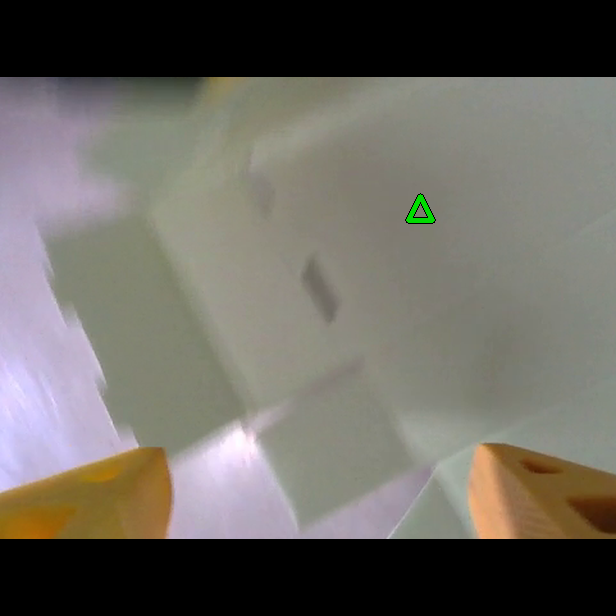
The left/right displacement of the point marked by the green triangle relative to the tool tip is 1.4 inches right.
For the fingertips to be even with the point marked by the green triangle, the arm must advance 3.8 inches.
